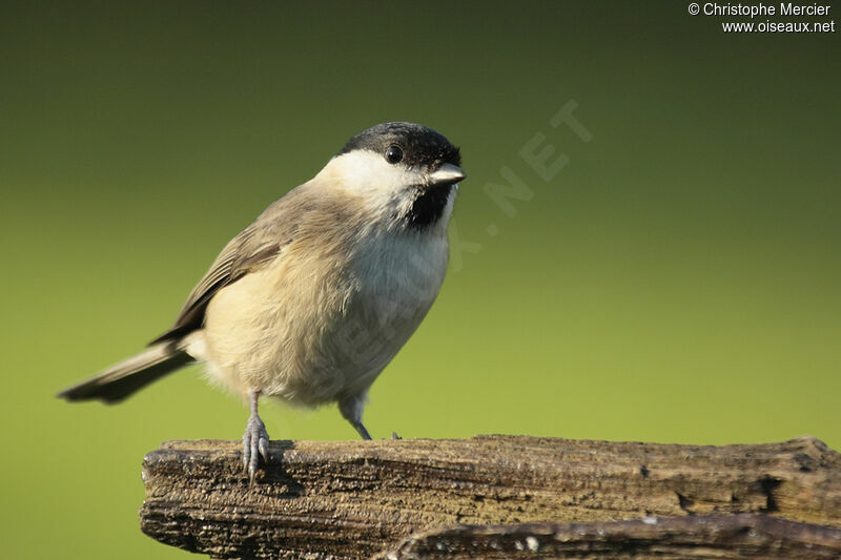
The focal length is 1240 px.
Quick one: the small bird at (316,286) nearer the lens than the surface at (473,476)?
no
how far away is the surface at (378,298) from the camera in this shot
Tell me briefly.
Somewhere near 0.273 m.
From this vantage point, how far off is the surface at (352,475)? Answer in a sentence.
It's 0.220 m away.
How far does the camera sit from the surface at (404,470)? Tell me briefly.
About 0.219 m.
